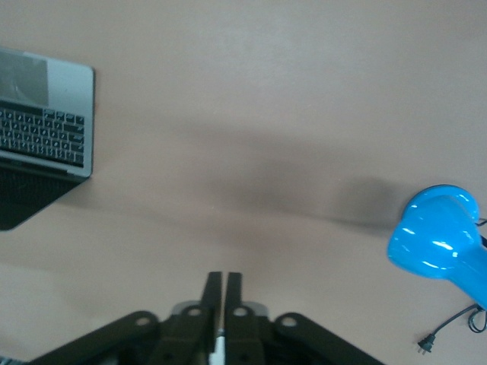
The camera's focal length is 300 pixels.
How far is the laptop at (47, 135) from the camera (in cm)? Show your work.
Actual size ≈ 26.6 cm
Opposite edges: (47, 57), (47, 205)
Size in pixels = 205 − 57 = 148 px
Distance = focal length × actual size ÷ size in pixels = 300 × 26.6 ÷ 148 = 53.9 cm
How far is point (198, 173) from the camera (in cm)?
58.2
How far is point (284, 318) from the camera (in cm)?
11.2
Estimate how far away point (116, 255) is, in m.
0.656
